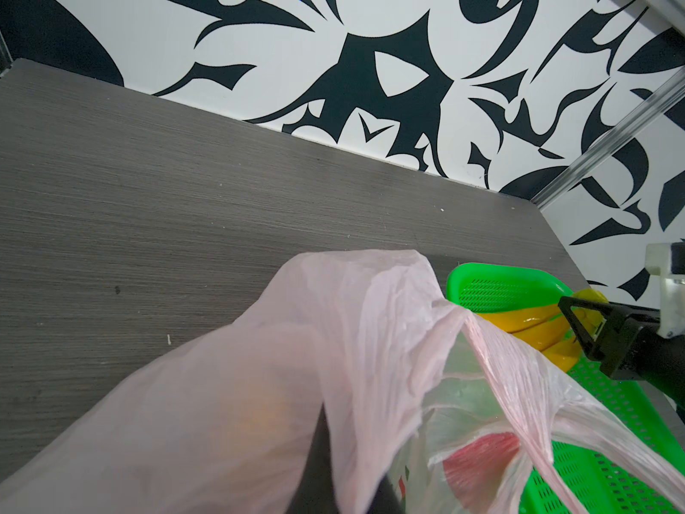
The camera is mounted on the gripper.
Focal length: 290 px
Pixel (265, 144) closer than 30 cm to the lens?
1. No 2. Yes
1.

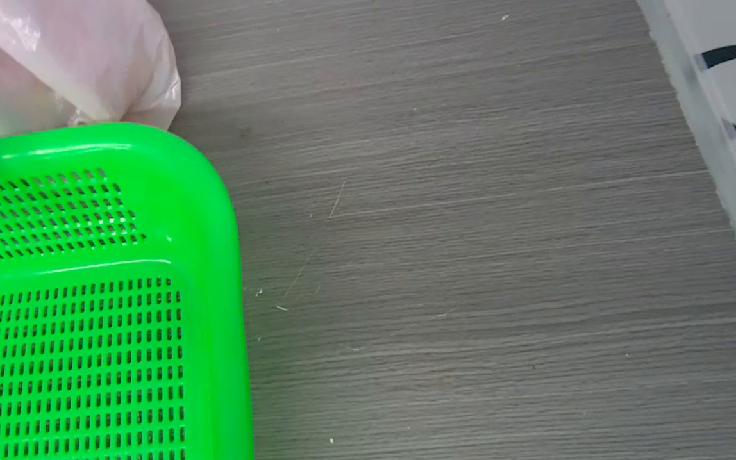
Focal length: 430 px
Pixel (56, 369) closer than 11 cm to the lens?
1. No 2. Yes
1.

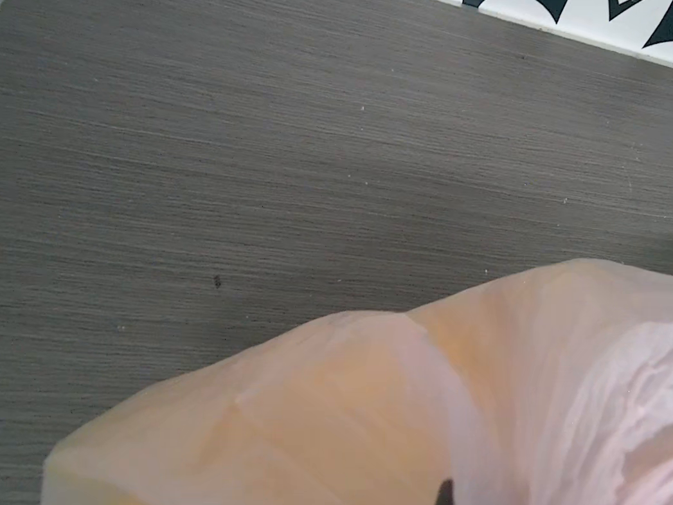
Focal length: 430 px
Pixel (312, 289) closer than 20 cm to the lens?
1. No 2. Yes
1.

